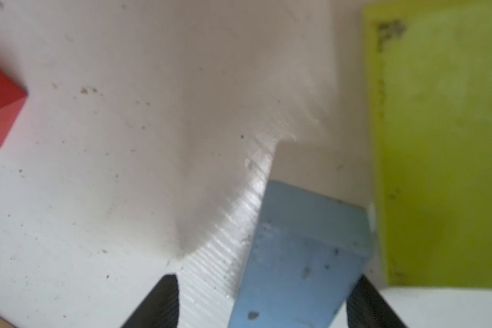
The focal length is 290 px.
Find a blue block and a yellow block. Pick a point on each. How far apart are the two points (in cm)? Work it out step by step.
Blue block: at (309, 257), depth ≈ 7.4 cm
Yellow block: at (474, 51), depth ≈ 4.7 cm
Difference in the image plane ≈ 4.8 cm
Depth difference = 7.4 − 4.7 = 2.7 cm
Straight-line distance = √(difference in the image plane² + depth difference²) = √(4.8² + 2.7²) = 5.5 cm
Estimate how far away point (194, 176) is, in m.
0.089
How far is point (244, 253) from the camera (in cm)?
10.0
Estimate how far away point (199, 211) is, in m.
0.095
